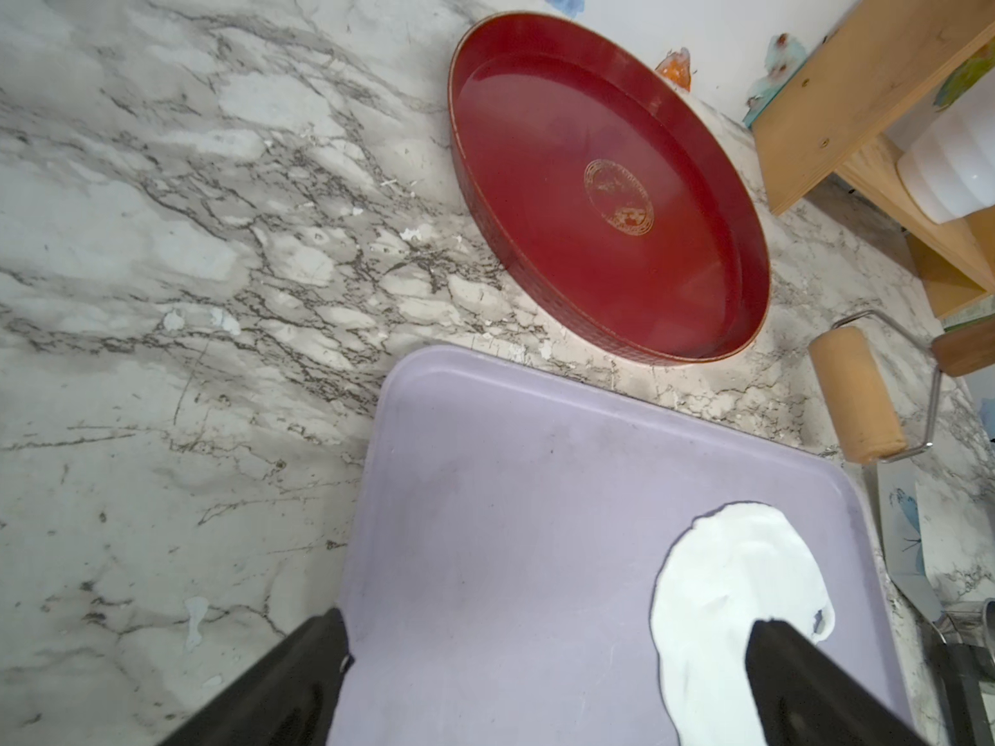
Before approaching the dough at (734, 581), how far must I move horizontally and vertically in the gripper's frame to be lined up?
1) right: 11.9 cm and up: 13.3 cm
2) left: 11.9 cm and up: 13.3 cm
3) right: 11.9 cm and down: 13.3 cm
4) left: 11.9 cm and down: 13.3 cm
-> 3
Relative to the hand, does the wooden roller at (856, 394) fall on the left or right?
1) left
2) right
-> 2
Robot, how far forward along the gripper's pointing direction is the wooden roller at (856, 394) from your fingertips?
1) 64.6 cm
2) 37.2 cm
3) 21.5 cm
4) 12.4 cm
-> 3
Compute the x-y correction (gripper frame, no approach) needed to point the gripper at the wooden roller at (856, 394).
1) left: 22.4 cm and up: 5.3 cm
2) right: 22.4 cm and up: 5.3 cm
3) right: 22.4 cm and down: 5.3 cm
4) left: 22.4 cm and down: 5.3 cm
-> 3
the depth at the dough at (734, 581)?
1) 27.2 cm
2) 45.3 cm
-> 1
